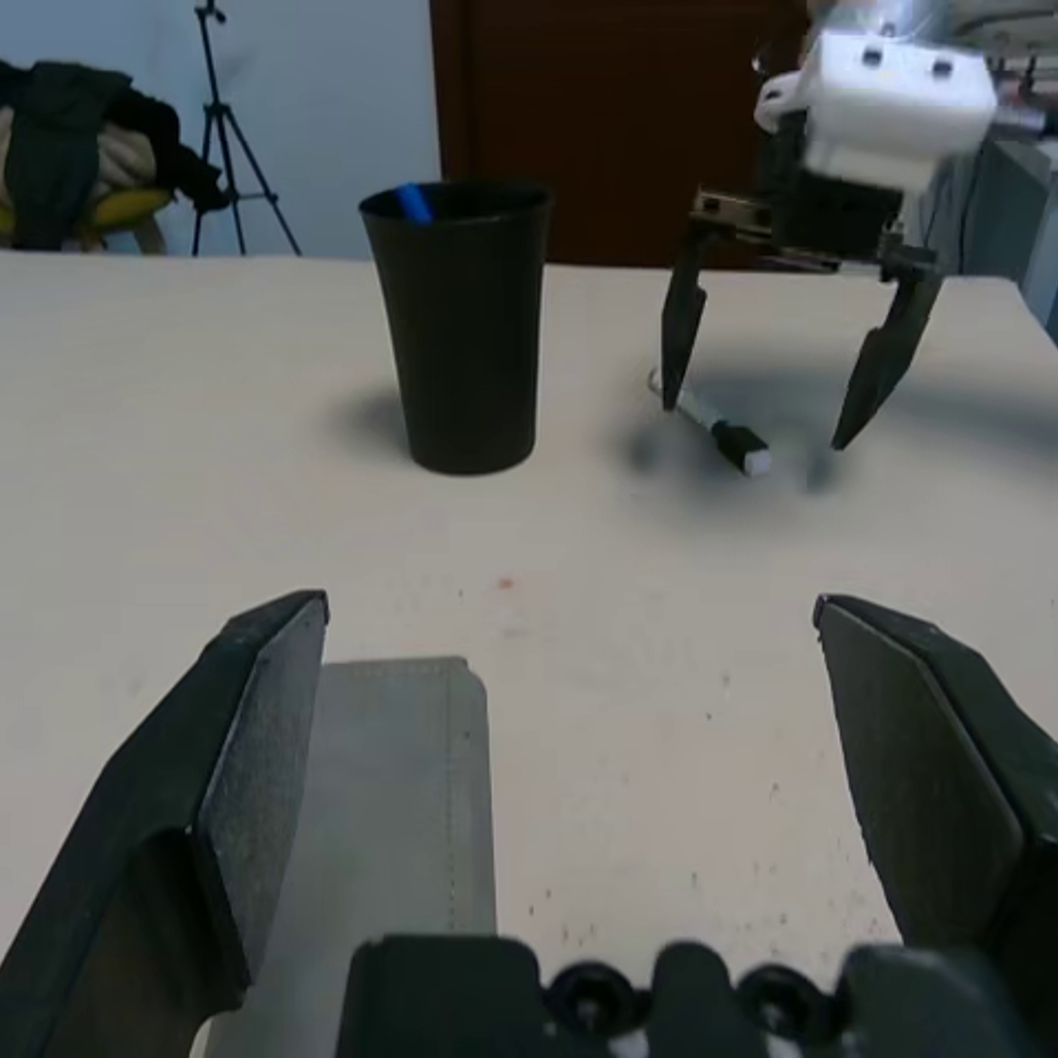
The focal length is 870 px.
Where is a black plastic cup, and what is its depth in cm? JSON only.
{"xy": [461, 274], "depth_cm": 33.4}
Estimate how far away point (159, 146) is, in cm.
151.5
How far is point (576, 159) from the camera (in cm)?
202.1
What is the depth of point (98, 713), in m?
0.27
